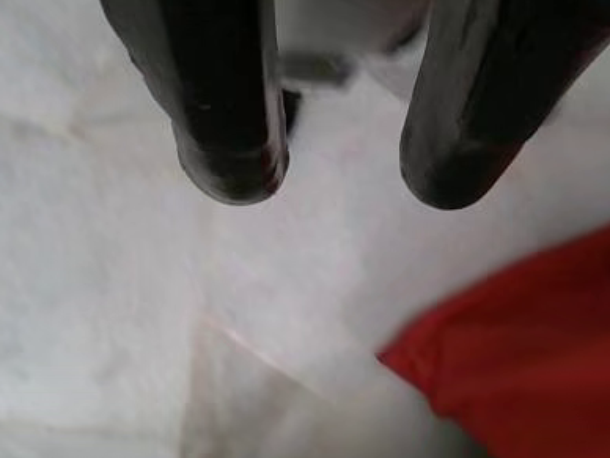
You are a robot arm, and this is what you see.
Comparing the surface at column 11, row 427 with the surface at column 235, row 71, the nearer to the camera is the surface at column 235, row 71.
The surface at column 38, row 131 appears at a camera distance of 23.0 inches.
The camera depth at the surface at column 505, row 129 is 2.8 inches.
The extra depth of the surface at column 135, row 221 over the surface at column 535, row 82 is 21.1 inches.
Measured point to point, the surface at column 235, row 71 and the surface at column 192, row 87 are 0.2 inches apart.
Seen from the camera, the surface at column 192, row 87 lies at a depth of 2.6 inches.
The segment joining the surface at column 535, row 82 and the surface at column 38, row 131 has a length of 23.3 inches.
